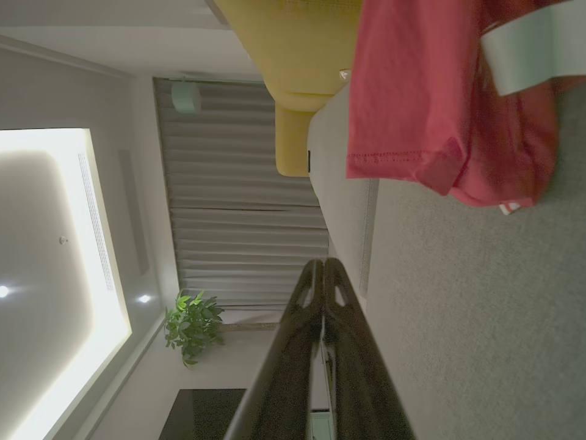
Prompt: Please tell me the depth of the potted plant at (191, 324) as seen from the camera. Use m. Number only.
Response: 3.4

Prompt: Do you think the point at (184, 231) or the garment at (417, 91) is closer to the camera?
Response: garment at (417, 91)

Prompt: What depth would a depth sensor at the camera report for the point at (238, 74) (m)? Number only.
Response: 3.1

